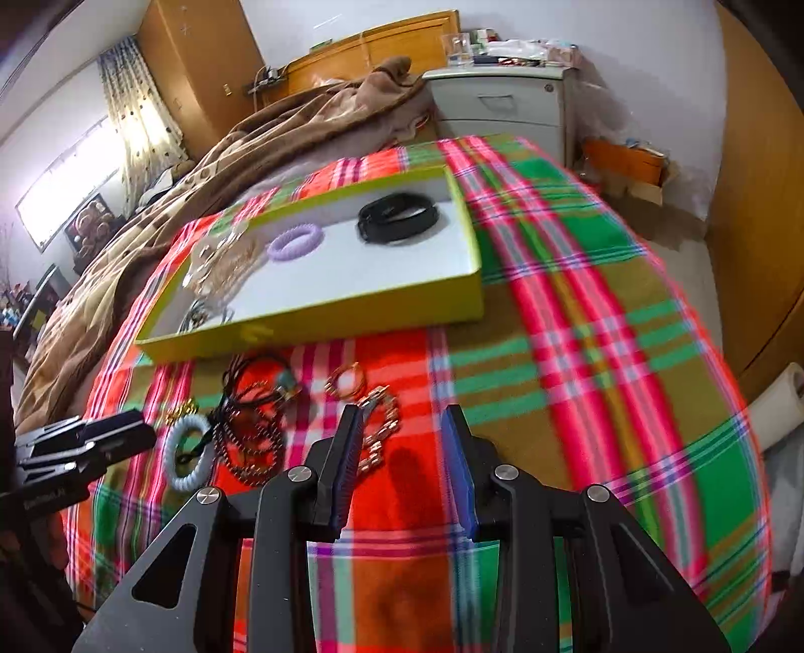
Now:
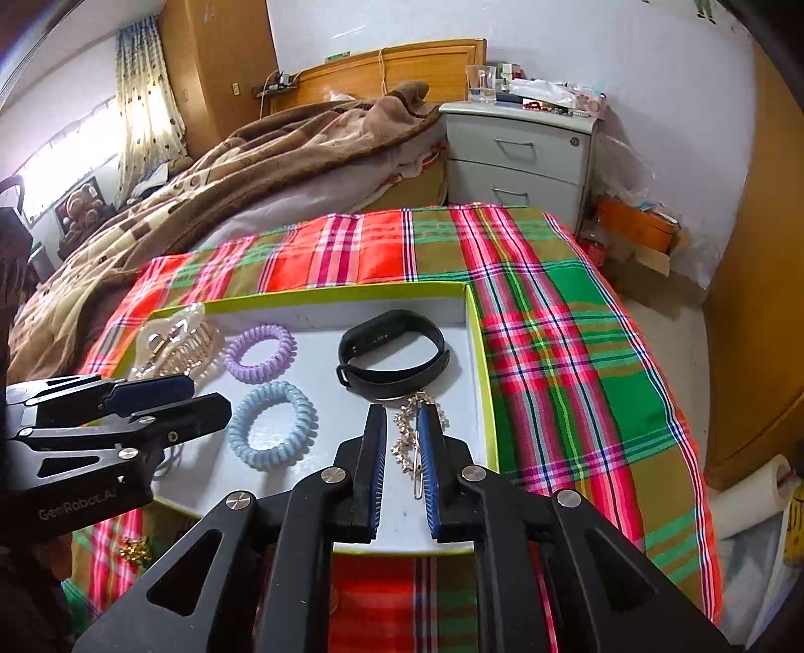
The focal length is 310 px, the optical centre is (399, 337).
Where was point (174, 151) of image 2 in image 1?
[174, 157]
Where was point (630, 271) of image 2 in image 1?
[626, 206]
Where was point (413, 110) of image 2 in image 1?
[400, 82]
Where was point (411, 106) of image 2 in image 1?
[398, 79]
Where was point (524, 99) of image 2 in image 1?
[499, 58]
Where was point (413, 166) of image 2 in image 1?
[407, 130]
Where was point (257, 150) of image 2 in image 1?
[260, 138]
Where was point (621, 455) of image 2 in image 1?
[589, 259]
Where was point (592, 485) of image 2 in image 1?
[566, 276]
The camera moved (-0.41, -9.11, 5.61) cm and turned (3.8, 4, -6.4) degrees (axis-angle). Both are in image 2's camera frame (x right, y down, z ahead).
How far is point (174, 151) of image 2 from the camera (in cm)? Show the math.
Match in image 1: (174, 157)
Lens distortion: too large to triangulate
Estimated depth ≈ 160.1 cm
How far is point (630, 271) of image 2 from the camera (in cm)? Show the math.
Match in image 1: (626, 206)
Lens distortion: too large to triangulate
Estimated depth ≈ 81.8 cm
